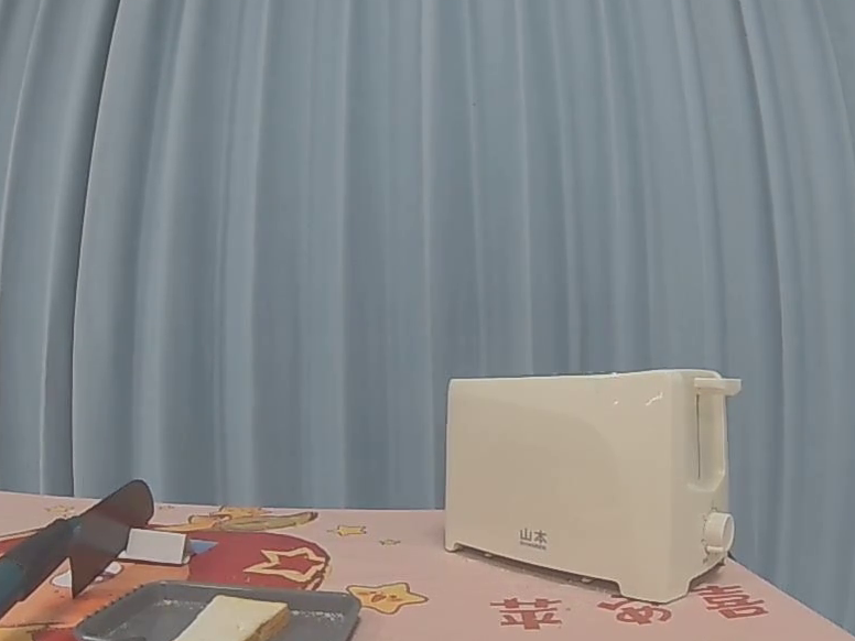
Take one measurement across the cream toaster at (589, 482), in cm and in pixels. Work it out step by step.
Actual span ≈ 14.8 cm
Opposite edges: (586, 577), (594, 374)
Span in pixels = sqrt((594 - 586)^2 + (577 - 374)^2) = 203 px
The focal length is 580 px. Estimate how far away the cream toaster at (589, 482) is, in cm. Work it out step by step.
Distance from the camera = focal length * actual span / span in pixels = 580 * 14.8 / 203 = 42.3 cm
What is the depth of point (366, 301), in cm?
120.4
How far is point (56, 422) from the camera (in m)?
1.215
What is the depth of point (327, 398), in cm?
119.7
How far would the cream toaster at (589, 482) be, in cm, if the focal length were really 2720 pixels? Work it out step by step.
Distance from the camera = focal length * actual span / span in pixels = 2720 * 14.8 / 203 = 198.3 cm
